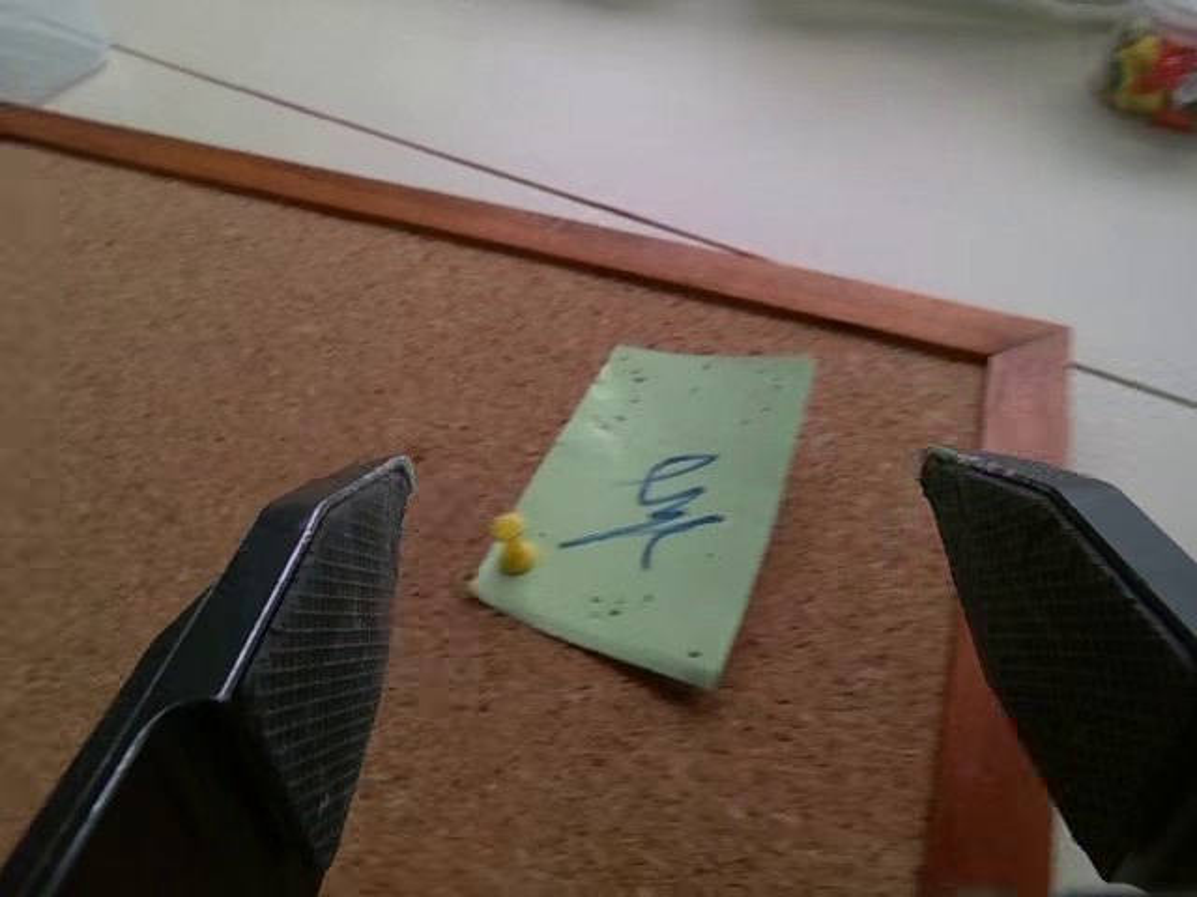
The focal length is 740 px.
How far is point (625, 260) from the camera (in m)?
0.210
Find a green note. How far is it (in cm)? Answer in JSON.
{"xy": [655, 494], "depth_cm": 16.1}
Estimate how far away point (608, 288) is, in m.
0.207
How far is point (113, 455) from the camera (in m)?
0.175
